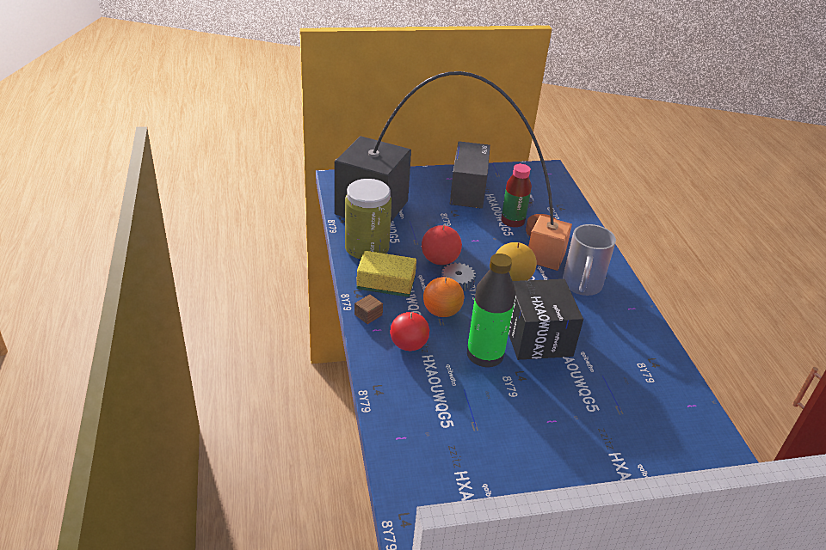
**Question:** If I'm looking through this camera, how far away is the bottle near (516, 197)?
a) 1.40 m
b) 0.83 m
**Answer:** a

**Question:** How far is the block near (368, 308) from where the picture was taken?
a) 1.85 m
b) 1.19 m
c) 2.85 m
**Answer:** b

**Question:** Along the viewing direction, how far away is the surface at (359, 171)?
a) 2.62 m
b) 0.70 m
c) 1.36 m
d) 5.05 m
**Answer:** c

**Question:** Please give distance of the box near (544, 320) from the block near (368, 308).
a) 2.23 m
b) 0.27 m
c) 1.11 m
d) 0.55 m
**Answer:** b

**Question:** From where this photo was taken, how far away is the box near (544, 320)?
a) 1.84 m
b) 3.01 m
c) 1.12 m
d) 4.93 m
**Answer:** c

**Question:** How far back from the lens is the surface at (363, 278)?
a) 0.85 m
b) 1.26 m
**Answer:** b

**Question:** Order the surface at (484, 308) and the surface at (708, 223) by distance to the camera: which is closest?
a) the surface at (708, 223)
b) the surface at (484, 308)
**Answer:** b

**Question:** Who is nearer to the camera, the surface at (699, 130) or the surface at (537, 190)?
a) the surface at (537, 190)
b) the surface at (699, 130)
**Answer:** a

